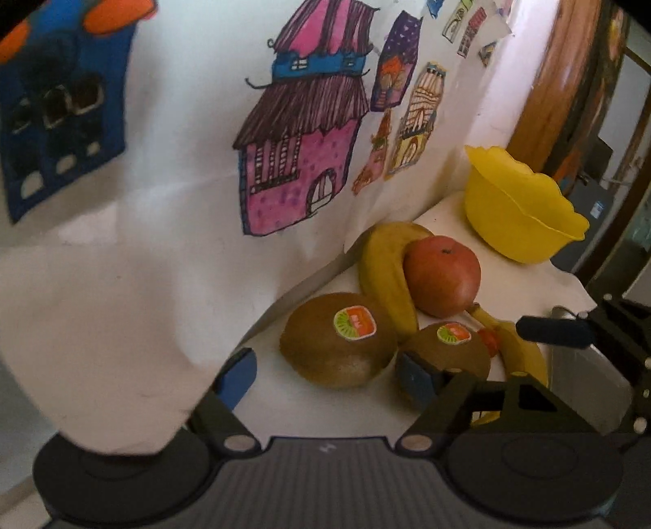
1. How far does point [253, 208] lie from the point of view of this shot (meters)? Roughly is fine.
0.12 meters
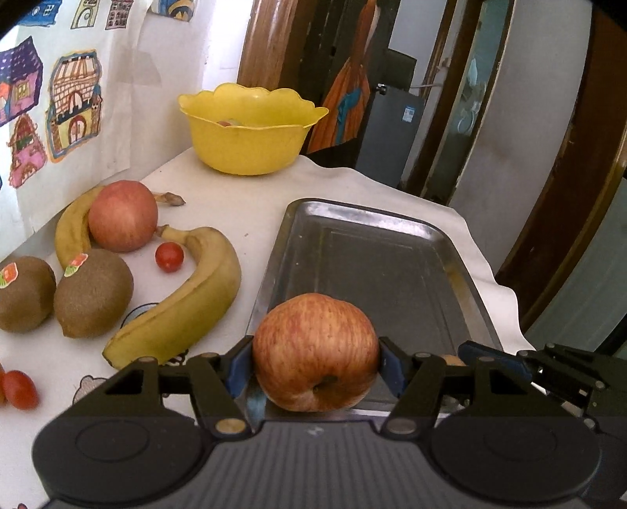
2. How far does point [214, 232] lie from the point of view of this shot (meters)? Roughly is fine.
0.23 meters
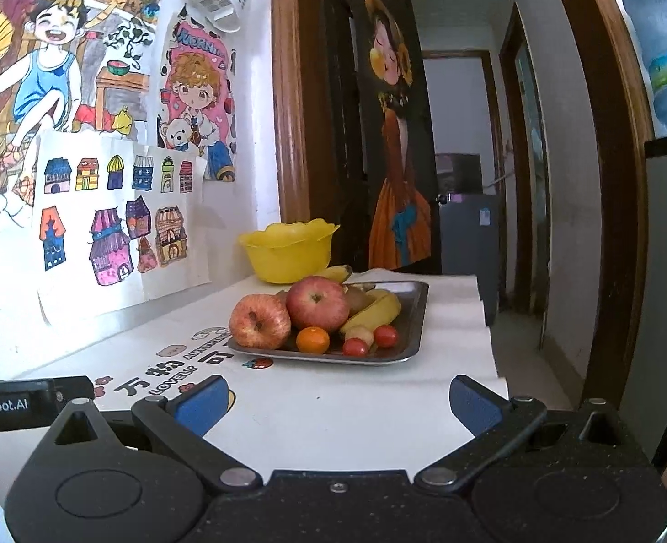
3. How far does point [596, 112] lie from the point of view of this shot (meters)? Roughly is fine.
0.70 meters
